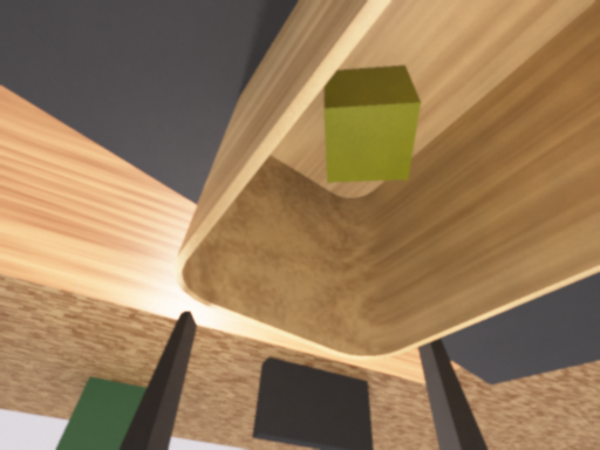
Say the depth of the surface at (137, 99). Measure in cm.
The depth is 14.2 cm.

Find how much deeper the surface at (7, 232) is than the block near (369, 123) in this image. Measure in cm.
Around 10.5 cm, I think.

Hey, which is nearer the camera, the bin near (461, 200) or the surface at (566, 313)?
It's the bin near (461, 200).

If I'm looking through this camera, how far away is the surface at (508, 42) (cm)?
11.7 cm from the camera.

